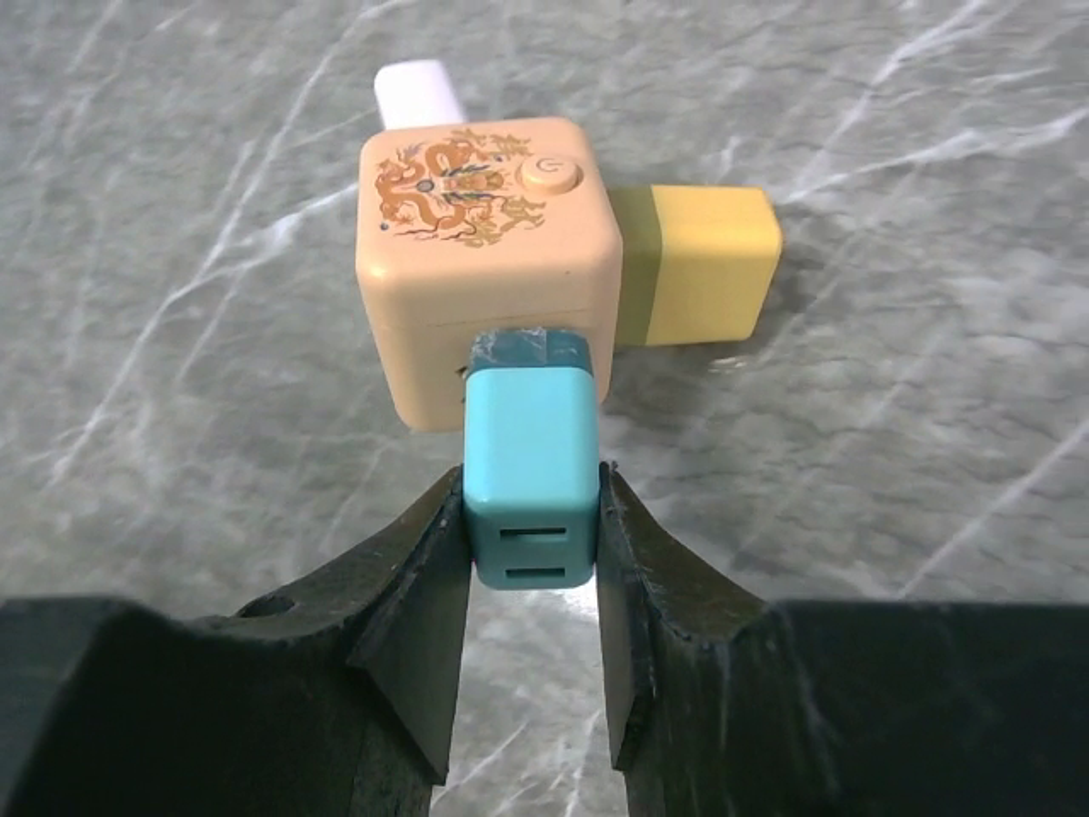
Q: Compared with 10 millimeters, is the teal plug at 531,485 narrower?
A. No
B. Yes
A: A
Q: Direction in the image for moving the teal plug at 531,485 to the white plug at 414,92? Pick up or down.
A. up
B. down
A: A
Q: Pick farther or closer: relative to the camera, which way must the teal plug at 531,485 move to reach the white plug at 414,92?
A. farther
B. closer
A: A
